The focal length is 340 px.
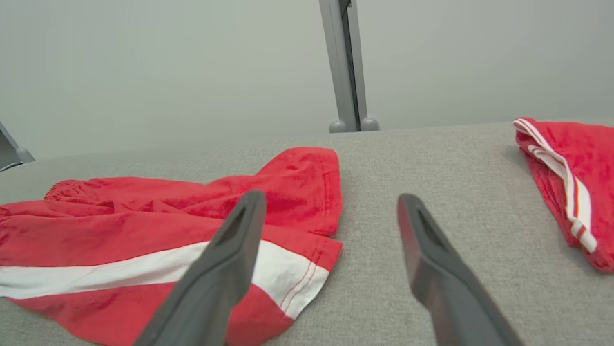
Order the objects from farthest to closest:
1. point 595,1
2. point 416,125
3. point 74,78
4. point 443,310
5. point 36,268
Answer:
point 74,78
point 416,125
point 595,1
point 36,268
point 443,310

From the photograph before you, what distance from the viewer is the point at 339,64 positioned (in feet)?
2.233

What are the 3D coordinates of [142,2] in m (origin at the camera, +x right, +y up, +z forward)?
(-0.329, 0.343, 0.707)

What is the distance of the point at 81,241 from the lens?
27.9 centimetres

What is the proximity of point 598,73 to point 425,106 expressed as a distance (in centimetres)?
31.0

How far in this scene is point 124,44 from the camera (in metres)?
0.773

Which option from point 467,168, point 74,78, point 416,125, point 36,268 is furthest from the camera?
point 74,78

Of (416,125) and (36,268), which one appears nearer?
(36,268)

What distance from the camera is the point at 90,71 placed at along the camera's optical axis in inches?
32.88

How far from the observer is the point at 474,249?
241 millimetres

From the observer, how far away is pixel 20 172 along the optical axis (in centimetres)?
58.2

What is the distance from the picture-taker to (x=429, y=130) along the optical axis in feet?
1.387

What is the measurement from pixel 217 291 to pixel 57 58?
0.998 metres

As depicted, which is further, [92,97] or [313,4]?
[92,97]

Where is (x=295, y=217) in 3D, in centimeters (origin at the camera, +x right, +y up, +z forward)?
(-1.0, -3.8, 29.0)

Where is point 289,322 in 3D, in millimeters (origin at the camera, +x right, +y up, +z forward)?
(-12, -98, 220)

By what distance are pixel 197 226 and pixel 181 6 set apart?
589mm

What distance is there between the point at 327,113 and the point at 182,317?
2.297 ft

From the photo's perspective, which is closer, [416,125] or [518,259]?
[518,259]

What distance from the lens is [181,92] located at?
31.74 inches

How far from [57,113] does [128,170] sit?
645 mm

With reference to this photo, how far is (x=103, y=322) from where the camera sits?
0.247m

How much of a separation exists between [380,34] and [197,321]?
652 millimetres
